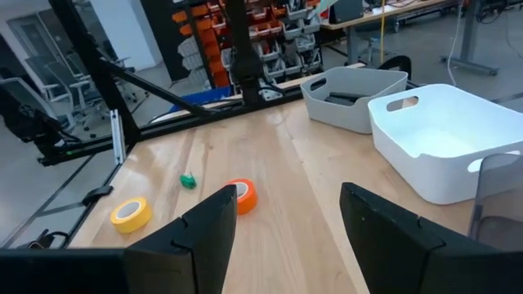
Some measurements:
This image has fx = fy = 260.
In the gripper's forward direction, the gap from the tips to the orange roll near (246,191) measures 27 centimeters.
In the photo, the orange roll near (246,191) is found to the left of the gripper.
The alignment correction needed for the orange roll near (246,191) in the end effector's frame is 4 centimeters left and 15 centimeters down.
